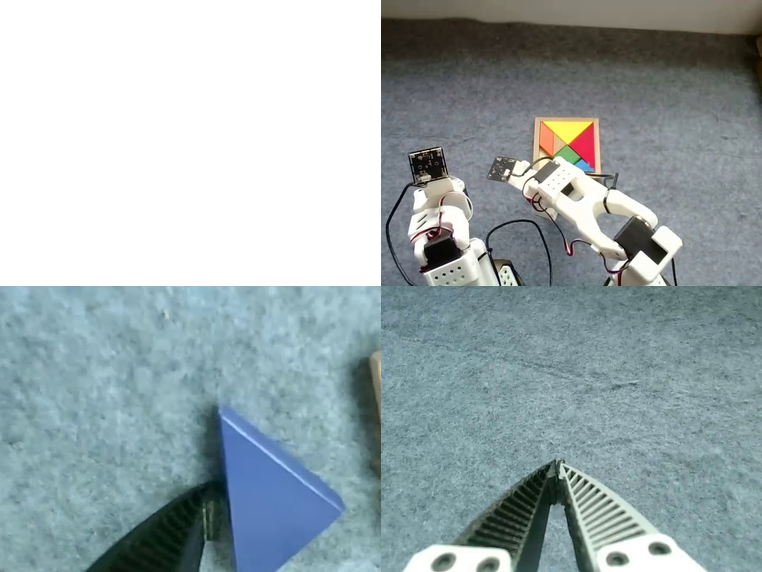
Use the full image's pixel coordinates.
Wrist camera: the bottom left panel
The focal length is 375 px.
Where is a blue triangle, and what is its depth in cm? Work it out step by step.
Pixel: (268, 500)
Endpoints: (229, 502), (334, 491)
Size in the image = sqrt((334 - 229)^2 + (502 - 491)^2) = 106 px
Actual size: about 3.1 cm
Distance from the camera = focal length * actual size / size in the image = 375 * 3.1 / 106 = 11.0 cm
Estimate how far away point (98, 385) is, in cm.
10.3
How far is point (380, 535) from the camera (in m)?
0.12
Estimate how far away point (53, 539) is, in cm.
12.3
